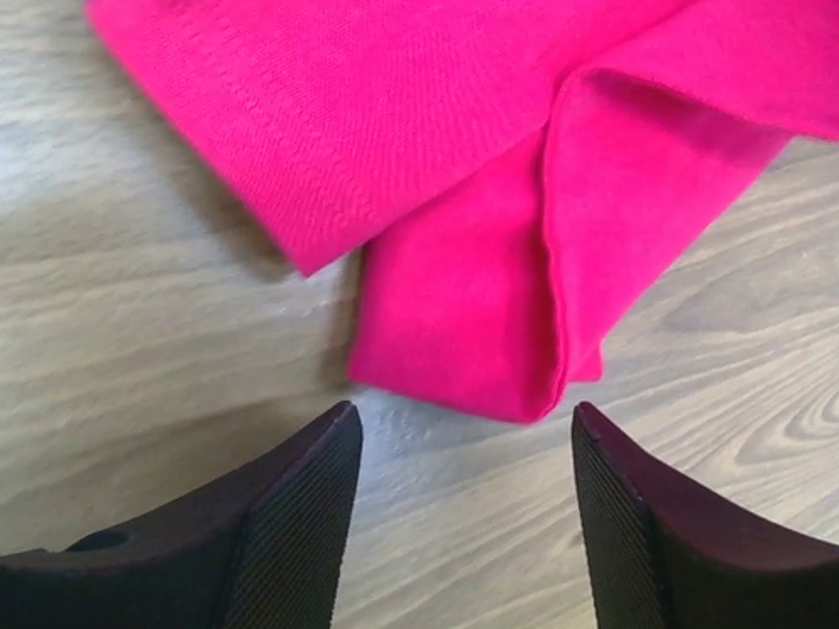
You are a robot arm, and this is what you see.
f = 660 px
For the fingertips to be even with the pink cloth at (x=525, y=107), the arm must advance seven centimetres.
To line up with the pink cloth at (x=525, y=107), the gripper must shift right.
